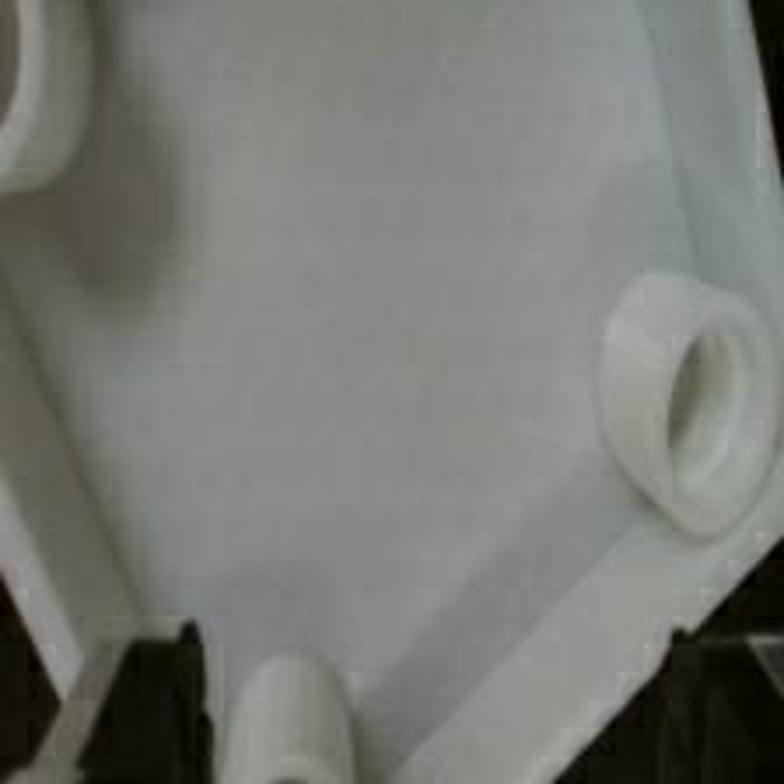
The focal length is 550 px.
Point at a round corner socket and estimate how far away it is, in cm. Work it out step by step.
Location: (281, 719)
Edge pixels: (232, 719), (348, 719)
Apparent span = 348 − 232 = 116 px
Physical span ≈ 2.9 cm
Distance from the camera = focal length × physical span ÷ apparent span = 550 × 2.9 ÷ 116 = 13.8 cm
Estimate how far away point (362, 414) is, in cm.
14.2
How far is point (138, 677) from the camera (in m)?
0.073
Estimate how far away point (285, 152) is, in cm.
13.2
